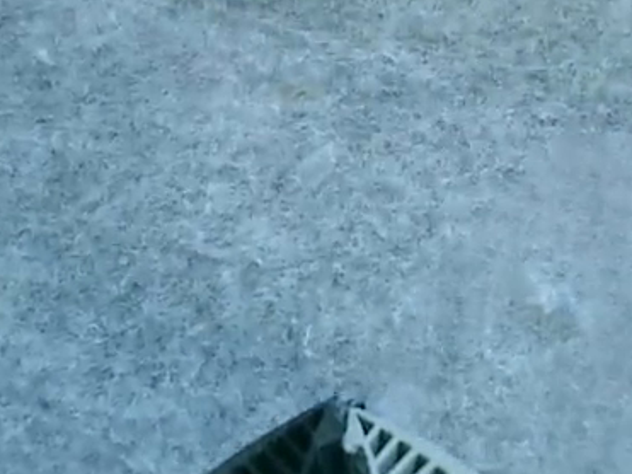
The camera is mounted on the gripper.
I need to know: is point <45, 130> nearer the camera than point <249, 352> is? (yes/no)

No.

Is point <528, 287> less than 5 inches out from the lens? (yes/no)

No.

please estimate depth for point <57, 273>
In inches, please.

7.1

